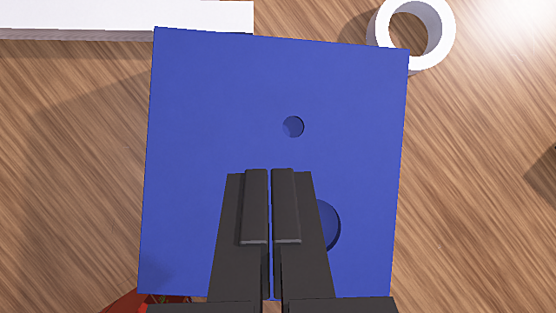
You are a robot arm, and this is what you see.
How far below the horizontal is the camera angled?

86 degrees

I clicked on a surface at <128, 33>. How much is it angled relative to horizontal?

89 degrees

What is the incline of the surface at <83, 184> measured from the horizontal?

0 degrees

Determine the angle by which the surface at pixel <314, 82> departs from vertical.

90 degrees

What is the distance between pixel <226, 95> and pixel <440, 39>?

13 centimetres

